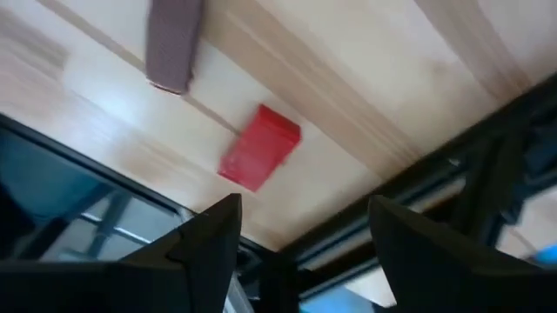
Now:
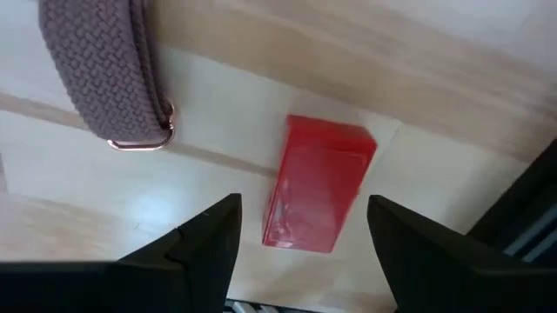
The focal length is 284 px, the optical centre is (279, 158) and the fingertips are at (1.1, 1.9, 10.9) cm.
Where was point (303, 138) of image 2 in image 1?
[262, 121]
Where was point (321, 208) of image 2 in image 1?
[260, 164]
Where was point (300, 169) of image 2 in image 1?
[255, 138]
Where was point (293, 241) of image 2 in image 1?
[236, 175]
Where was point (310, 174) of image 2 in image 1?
[259, 141]
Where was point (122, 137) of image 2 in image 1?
[159, 81]
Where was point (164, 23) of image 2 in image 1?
[208, 27]
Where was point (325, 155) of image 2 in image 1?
[272, 135]
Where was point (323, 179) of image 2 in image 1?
[266, 148]
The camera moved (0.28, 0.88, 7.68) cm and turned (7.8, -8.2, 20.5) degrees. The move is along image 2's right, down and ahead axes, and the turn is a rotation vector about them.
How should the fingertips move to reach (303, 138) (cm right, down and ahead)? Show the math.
Match in image 1: (262, 121)
Lens distortion: small
Without the rotation = (262, 121) rotated by (-7.8, 8.2, -20.5) degrees = (297, 160)
Parallax in y = 160 - 138 = 22 px
Pixels from centre = 160 - 158 = 2 px
Depth = (focal length * move down - pixels from centre * move ahead) / parallax = (284 * 0.88 - 2 * 7.68) / 22 = (249.92 - 15.36) / 22 = 234.56 / 22 = 10.7 cm
Right of the camera = (x - centre x) * depth / focal length = (303 - 279) * 10.7 / 284 = 0.9 cm
Down from the camera = (y - centre y) * depth / focal length = (138 - 158) * 10.7 / 284 = -0.8 cm
Offset = (right, down, depth) - fingertips = (0.9, -0.8, 10.7) - (1.1, 1.9, 10.9) = (-0.2, -2.7, -0.2) cm
If I closed now, would that point be between the fingertips? no
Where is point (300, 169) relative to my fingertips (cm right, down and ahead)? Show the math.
Match in image 1: (255, 138)
Lens distortion: small
Without the rotation = (255, 138) rotated by (-7.8, 8.2, -20.5) degrees = (296, 178)
Parallax in y = 178 - 169 = 9 px, too small to triangulate
Estimated depth: about 11.1 cm
Right of the camera = (x - centre x) * depth / focal length = (300 - 279) * 11.1 / 284 = 0.8 cm
Down from the camera = (y - centre y) * depth / focal length = (169 - 158) * 11.1 / 284 = 0.4 cm
Offset = (right, down, depth) - fingertips = (0.8, 0.4, 11.1) - (1.1, 1.9, 10.9) = (-0.3, -1.5, 0.2) cm
If I closed now, would that point be between the fingertips? maybe
